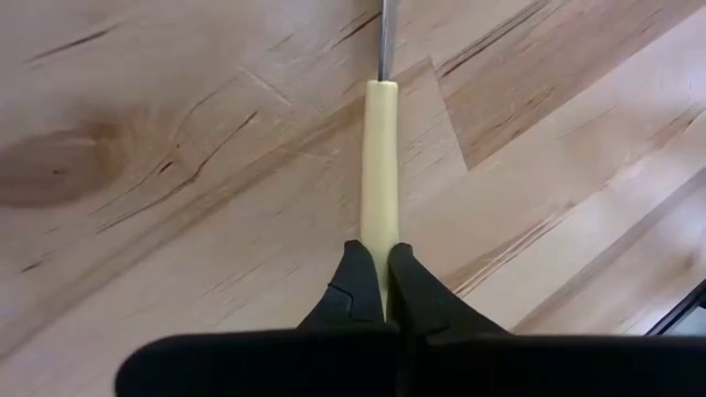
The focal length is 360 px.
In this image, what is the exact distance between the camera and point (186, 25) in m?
0.064

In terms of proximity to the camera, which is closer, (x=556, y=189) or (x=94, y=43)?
(x=94, y=43)

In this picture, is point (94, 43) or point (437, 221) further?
point (437, 221)

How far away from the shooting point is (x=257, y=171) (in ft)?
0.253

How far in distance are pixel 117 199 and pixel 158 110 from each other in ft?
0.063

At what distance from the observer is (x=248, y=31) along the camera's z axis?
6.8cm

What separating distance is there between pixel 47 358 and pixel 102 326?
0.012 metres

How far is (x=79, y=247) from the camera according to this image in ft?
0.230

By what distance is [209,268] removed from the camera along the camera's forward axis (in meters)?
0.080

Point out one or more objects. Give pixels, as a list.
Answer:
- yellow-handled utensil (376, 189)

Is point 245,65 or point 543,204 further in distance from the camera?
point 543,204

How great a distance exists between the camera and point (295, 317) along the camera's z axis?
0.307 feet

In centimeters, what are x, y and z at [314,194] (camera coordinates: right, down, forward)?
(-0.9, -0.2, 8.3)

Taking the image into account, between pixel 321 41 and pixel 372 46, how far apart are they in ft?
0.038

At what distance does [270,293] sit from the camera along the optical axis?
8.8 centimetres

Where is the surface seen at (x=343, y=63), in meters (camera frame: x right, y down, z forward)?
(-0.003, -0.030, 0.076)

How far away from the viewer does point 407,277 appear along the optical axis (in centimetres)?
8.1
